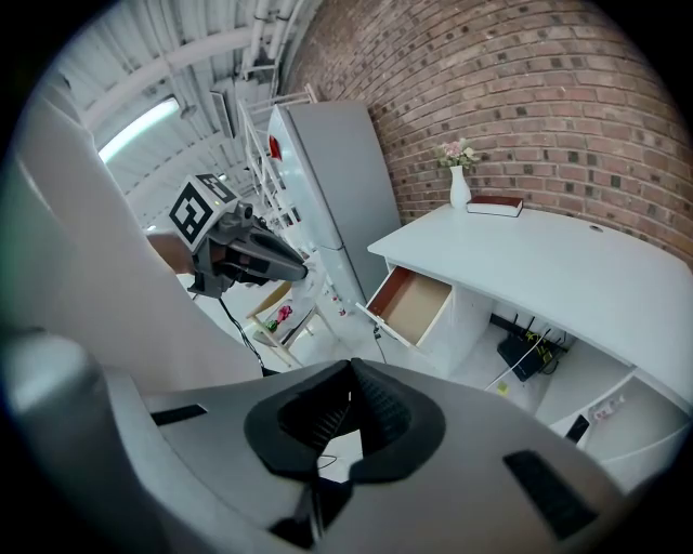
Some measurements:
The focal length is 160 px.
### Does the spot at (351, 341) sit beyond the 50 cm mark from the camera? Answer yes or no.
yes

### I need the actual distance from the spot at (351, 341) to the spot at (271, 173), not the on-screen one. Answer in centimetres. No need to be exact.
157 cm

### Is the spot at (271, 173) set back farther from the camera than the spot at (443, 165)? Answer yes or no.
yes

